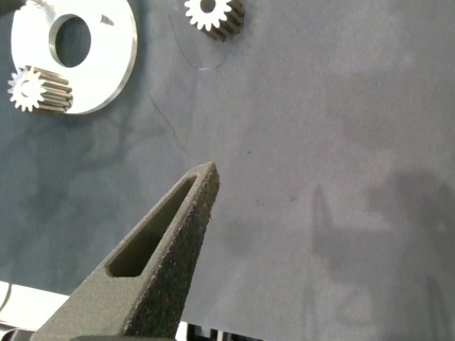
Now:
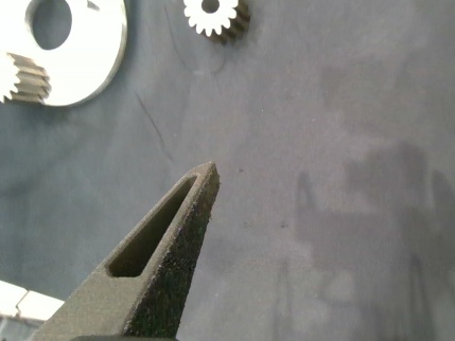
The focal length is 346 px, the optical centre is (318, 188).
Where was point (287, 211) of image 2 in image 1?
[296, 185]
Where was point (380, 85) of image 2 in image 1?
[369, 56]
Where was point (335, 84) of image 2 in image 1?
[328, 60]
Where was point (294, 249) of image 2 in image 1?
[306, 221]
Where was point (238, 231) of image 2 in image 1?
[251, 210]
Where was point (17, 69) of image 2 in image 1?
[43, 81]
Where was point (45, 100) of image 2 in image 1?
[68, 109]
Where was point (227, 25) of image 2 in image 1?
[223, 18]
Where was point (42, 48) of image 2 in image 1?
[66, 66]
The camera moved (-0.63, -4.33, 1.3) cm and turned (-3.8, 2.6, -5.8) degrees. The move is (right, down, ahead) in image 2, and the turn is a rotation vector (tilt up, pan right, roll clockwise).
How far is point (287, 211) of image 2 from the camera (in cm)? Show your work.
In image 1: (296, 185)
Lens distortion: small
Without the rotation = (296, 185) rotated by (3.8, -2.6, 5.8) degrees = (282, 159)
Disparity in y = 159 - 211 = -52 px
Pixels from centre = 159 - 188 = -29 px
Depth = (focal length * move down - pixels from centre * move ahead) / disparity = (346 * (-4.33) - (-29) * 1.3) / (-52) = (-1498.18 - (-37.7)) / (-52) = -1460.48 / (-52) = 28.1 cm
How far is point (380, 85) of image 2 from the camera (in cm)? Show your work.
In image 1: (369, 56)
Lens distortion: small
Without the rotation = (369, 56) rotated by (3.8, -2.6, 5.8) degrees = (369, 35)
Disparity in y = 35 - 85 = -50 px
Pixels from centre = 35 - 188 = -153 px
Depth = (focal length * move down - pixels from centre * move ahead) / disparity = (346 * (-4.33) - (-153) * 1.3) / (-50) = (-1498.18 - (-198.9)) / (-50) = -1299.28 / (-50) = 26.0 cm
